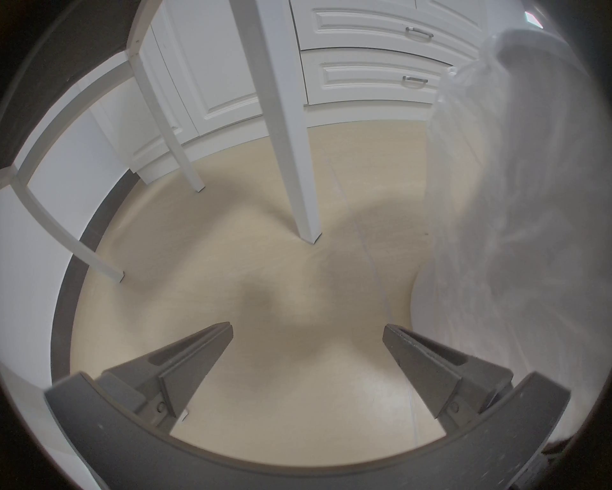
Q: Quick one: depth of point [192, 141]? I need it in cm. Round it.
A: From the viewpoint of this photo, point [192, 141] is 48 centimetres away.
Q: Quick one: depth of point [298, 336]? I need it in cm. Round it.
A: Point [298, 336] has a depth from the camera of 18 centimetres.
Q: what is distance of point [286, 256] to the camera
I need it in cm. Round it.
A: The distance from the camera to point [286, 256] is 24 centimetres.
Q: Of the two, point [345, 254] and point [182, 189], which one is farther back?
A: Between point [182, 189] and point [345, 254], the one that lies farther from the camera is point [182, 189].
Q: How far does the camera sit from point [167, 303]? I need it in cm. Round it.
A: Judging by eye, point [167, 303] is 23 centimetres from the camera.
